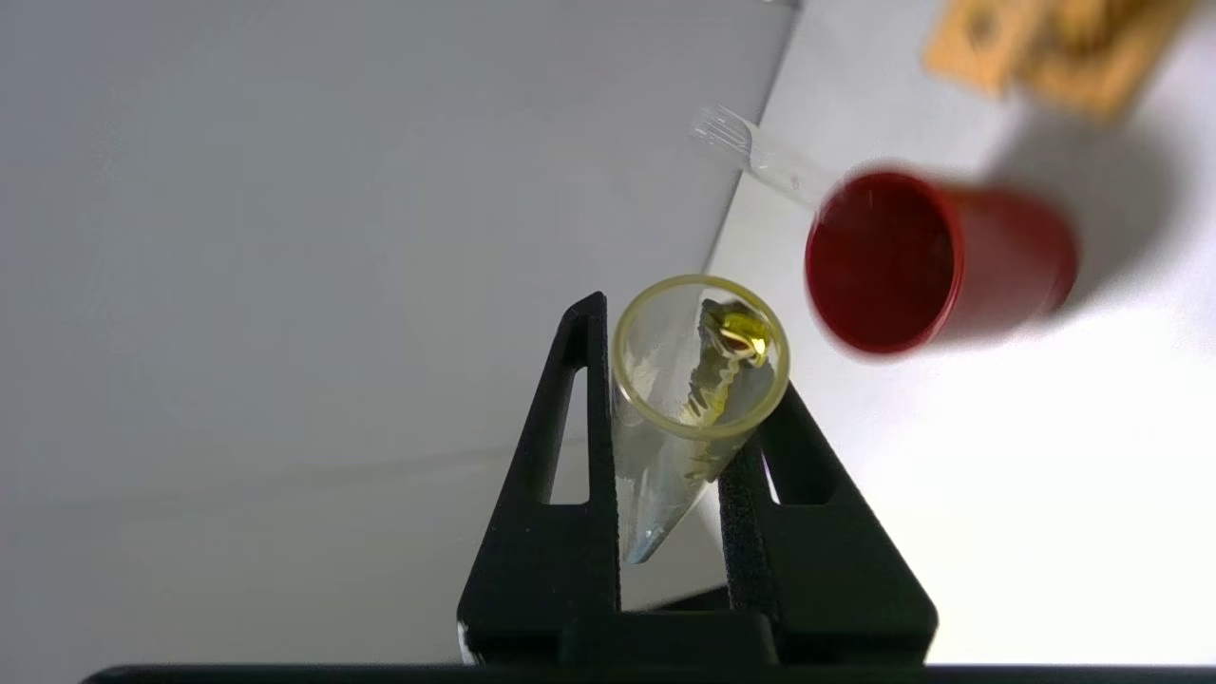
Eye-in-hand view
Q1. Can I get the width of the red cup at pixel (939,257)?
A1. 6.3 cm

